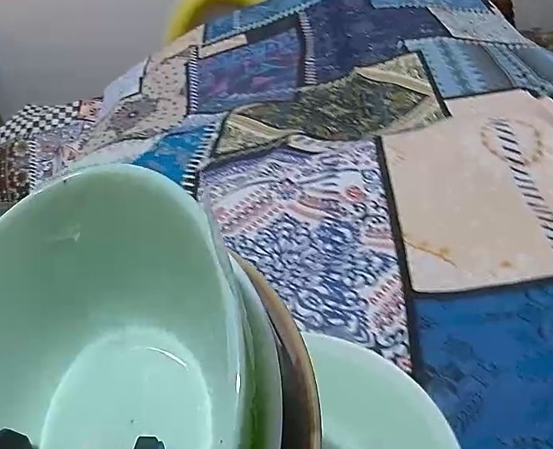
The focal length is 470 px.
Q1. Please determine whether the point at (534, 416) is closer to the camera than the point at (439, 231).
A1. yes

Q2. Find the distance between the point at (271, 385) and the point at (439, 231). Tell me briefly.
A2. Roughly 9.4 in in a straight line.

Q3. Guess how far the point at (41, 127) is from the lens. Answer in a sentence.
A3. I'd estimate 37.2 in.

